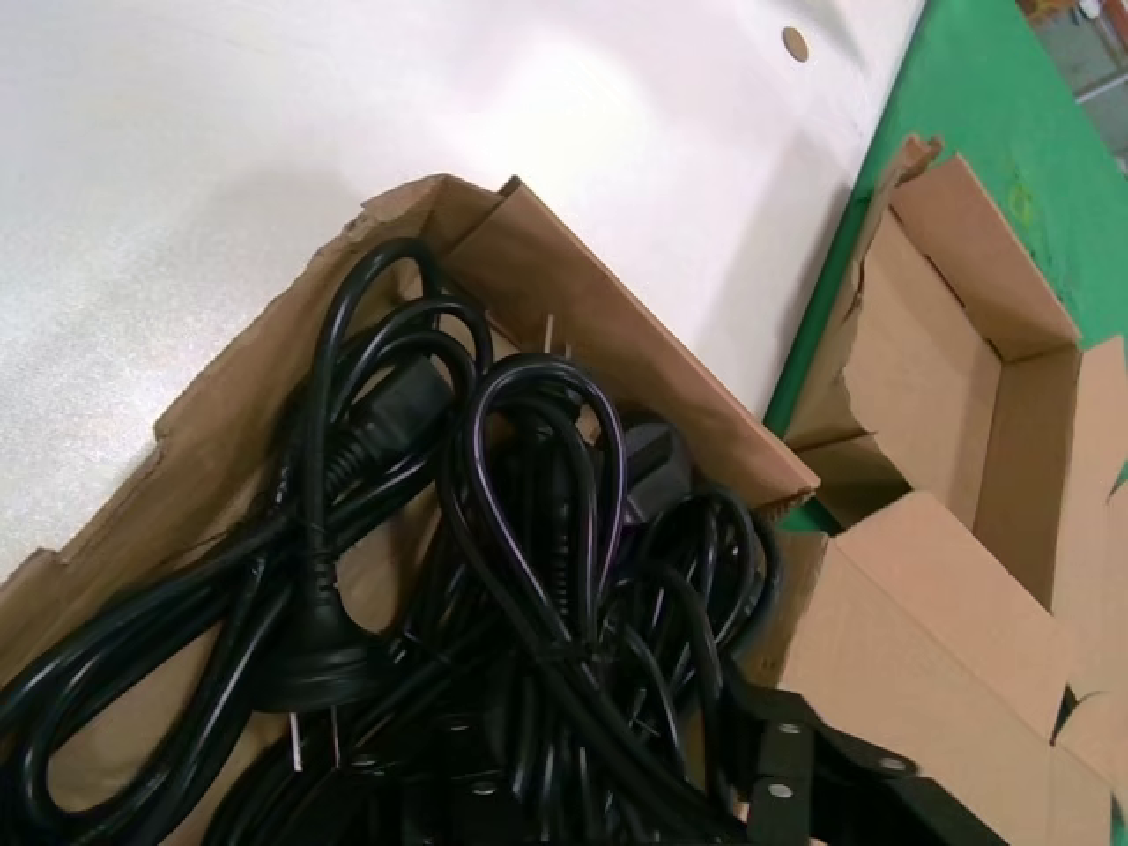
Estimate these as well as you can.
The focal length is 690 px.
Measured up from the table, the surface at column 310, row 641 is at 3.6 centimeters.
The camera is 23.5 centimeters above the table.
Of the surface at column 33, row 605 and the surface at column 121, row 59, the surface at column 121, row 59 is lower.
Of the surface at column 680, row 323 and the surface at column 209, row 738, the surface at column 680, row 323 is lower.
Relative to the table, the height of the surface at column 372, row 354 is 2.7 centimeters.
